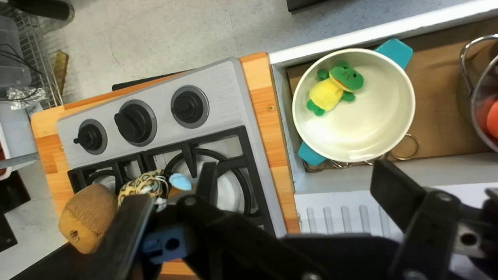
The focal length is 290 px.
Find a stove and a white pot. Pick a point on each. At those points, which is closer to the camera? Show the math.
Stove: pixel (223, 89), depth ≈ 31.3 cm
White pot: pixel (362, 132), depth ≈ 36.0 cm
Comparison: 31.3 < 36.0
Closer to the camera: stove
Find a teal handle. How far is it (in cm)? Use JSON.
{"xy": [395, 54], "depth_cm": 28.8}
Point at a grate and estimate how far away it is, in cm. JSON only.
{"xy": [232, 164], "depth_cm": 30.8}
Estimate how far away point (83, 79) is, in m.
1.170
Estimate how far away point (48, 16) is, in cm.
103.4
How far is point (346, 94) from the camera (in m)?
0.358
